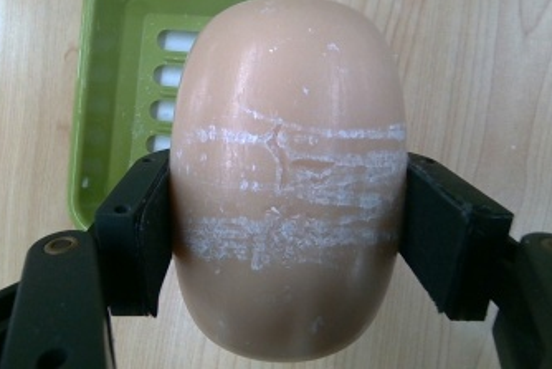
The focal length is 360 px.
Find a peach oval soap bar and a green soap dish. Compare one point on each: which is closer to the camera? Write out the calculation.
Peach oval soap bar: pixel (288, 154), depth ≈ 7.4 cm
Green soap dish: pixel (147, 9), depth ≈ 16.7 cm
Comparison: 7.4 < 16.7
Answer: peach oval soap bar
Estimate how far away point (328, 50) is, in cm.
7.5
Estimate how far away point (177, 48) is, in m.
0.17
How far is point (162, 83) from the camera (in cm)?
17.1
